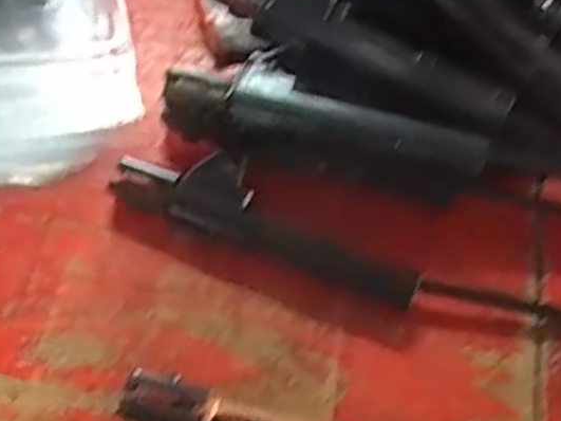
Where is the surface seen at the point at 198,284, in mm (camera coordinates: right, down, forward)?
(-50, 45, 490)

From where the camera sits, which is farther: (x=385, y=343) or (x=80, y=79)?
(x=80, y=79)

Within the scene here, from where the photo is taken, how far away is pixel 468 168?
0.488 meters

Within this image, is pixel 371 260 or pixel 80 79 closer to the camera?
pixel 371 260

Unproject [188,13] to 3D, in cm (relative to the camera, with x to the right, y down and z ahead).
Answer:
(-7.1, -15.2, 61.8)

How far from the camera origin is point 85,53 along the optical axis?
1.912 ft

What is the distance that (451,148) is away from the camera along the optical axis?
1.593 ft

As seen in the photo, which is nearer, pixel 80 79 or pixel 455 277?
pixel 455 277

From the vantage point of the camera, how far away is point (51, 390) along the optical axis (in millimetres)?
455

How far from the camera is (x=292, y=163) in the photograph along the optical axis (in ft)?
1.666

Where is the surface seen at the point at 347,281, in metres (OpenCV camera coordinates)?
(0.041, 0.044, 0.496)

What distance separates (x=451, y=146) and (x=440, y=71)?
4.8 cm

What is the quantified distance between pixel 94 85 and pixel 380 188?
0.214 metres

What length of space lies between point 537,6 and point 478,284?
189mm

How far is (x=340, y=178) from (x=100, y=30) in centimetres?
22.1

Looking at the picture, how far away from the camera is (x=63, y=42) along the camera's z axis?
1.913ft

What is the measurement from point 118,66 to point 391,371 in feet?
0.944

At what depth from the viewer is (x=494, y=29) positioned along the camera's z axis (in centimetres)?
48.2

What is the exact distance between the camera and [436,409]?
46.6cm

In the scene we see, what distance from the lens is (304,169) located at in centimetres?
50.8

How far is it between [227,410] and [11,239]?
18.9 centimetres
